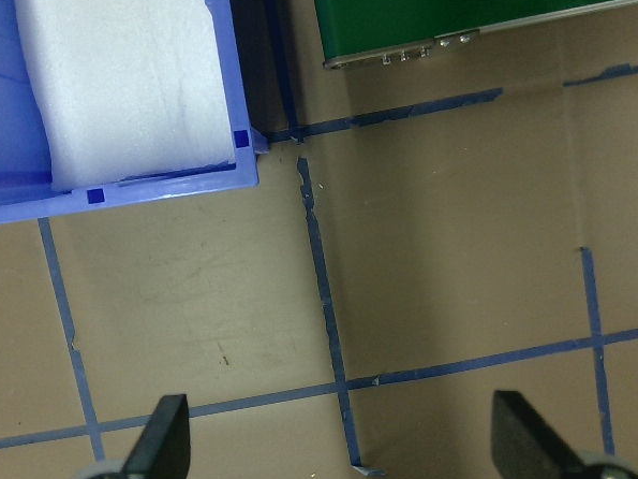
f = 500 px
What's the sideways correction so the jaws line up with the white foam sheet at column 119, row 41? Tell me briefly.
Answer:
6.2 inches to the left, approximately.
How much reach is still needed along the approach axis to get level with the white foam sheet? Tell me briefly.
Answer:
Something like 10.2 inches.
